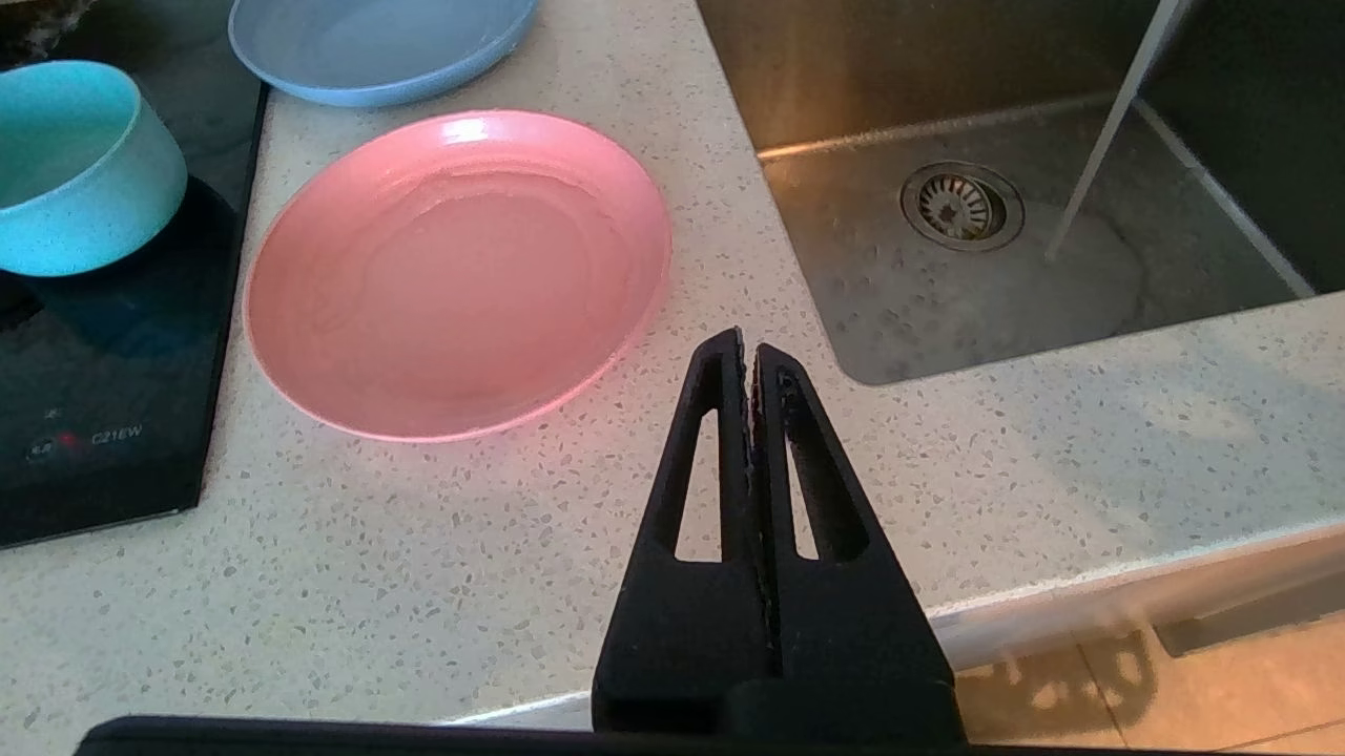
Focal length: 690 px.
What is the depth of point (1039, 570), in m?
0.260
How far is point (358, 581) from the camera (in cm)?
27.4
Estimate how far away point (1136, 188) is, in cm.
55.7
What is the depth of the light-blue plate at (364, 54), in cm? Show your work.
Physical size ~ 16.6 cm
Edges: (235, 54), (508, 54)
Size in the image = 508 - 235 = 273 px
Distance = focal length * physical size / size in the image = 690 * 16.6 / 273 = 42.0 cm
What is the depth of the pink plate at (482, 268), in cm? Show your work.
Physical size ~ 20.0 cm
Edges: (251, 346), (666, 207)
Size in the image = sqrt((666 - 251)**2 + (346 - 207)**2) = 438 px
Distance = focal length * physical size / size in the image = 690 * 20.0 / 438 = 31.5 cm
